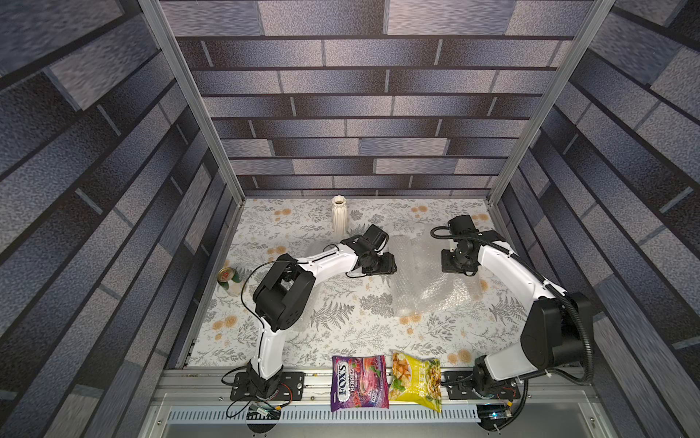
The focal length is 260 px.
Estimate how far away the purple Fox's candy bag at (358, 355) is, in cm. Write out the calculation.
Real span ≈ 15.8 cm
Endpoints: (332, 355), (385, 355)
Span in the image = 385 - 332 = 53 px
Distance = focal length * real span / span in the image = 260 * 15.8 / 53 = 77.5 cm
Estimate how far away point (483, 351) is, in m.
0.824
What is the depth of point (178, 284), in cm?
84.2
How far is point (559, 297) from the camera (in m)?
0.458
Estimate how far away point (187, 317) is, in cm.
88.6
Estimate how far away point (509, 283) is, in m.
0.540
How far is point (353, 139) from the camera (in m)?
1.051
